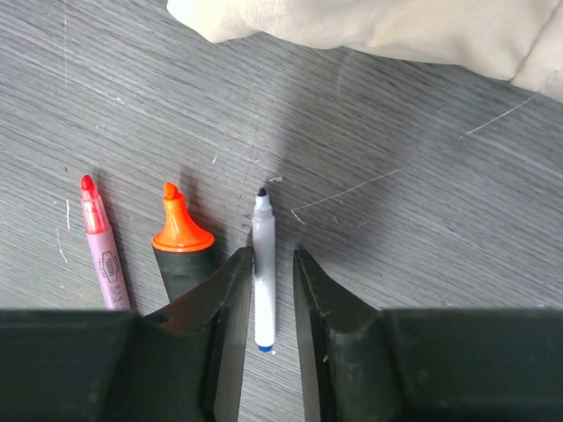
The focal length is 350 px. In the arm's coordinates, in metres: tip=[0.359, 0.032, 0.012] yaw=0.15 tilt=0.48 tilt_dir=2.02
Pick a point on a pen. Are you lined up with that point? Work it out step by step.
Pen: pixel (98, 229)
Going straight down, the gripper lands at: (271, 256)
Gap right in the image ~ -0.077 m
Gap up in the image ~ 0.010 m
Image right, in the arm's axes = (cos(yaw), sin(yaw)) = (cos(0.15), sin(0.15)) = (0.989, 0.149)
Image up, in the arm's axes = (-sin(yaw), cos(yaw)) = (-0.149, 0.989)
Move = gap right * image right + gap up * image up = -0.077 * (0.989, 0.149) + 0.010 * (-0.149, 0.989) = (-0.078, -0.002) m
New position = tip + move = (0.359, 0.032) + (-0.078, -0.002) = (0.281, 0.030) m
Distance to move = sqrt((-0.078)**2 + (-0.002)**2) = 0.078 m
Lined up (within 0.02 m)? 0.078 >= 0.02, so no
